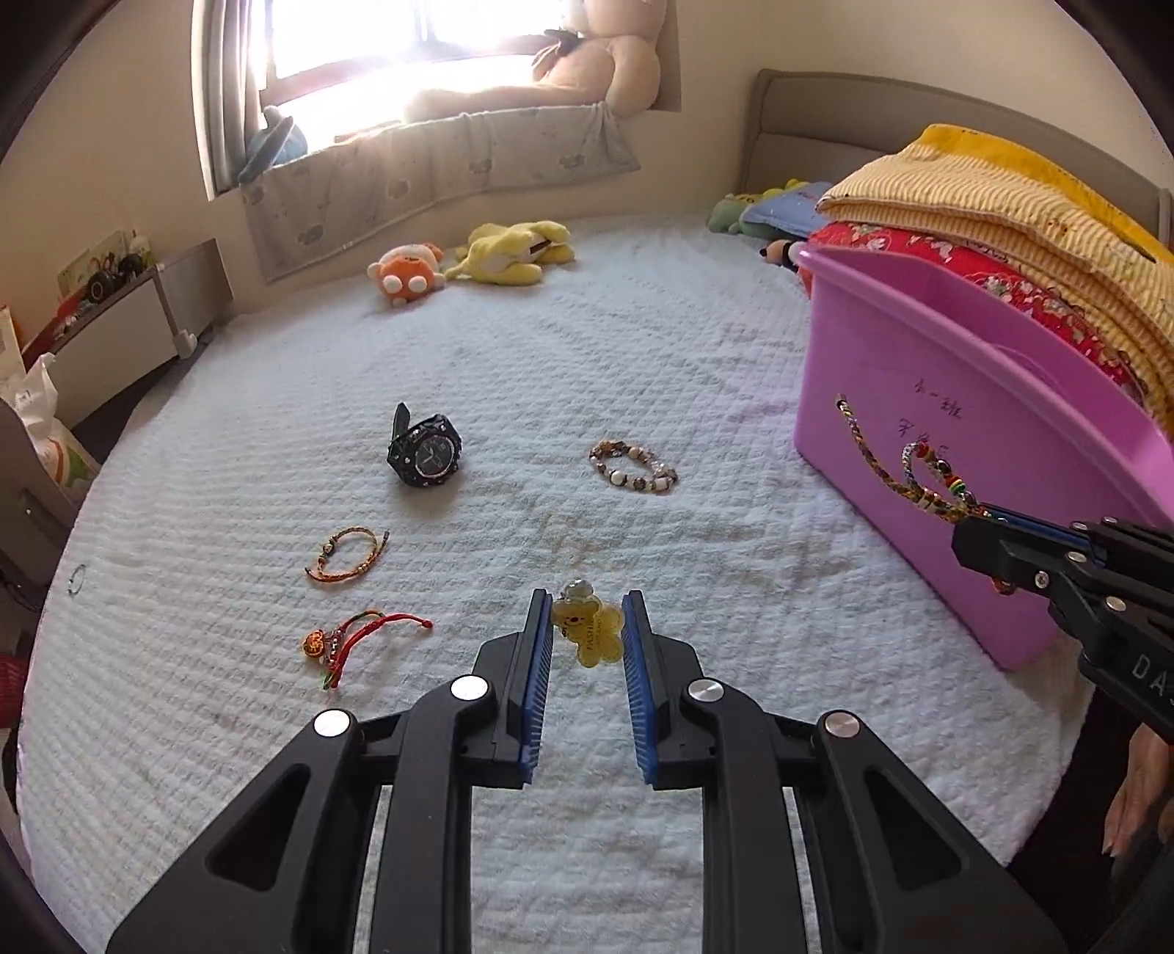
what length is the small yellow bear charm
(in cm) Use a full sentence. The estimated length of the small yellow bear charm is 2.4 cm.
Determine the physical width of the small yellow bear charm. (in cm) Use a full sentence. The real width of the small yellow bear charm is roughly 1.6 cm.
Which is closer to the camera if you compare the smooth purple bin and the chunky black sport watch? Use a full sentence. Between the smooth purple bin and the chunky black sport watch, the one closer to the camera is the smooth purple bin.
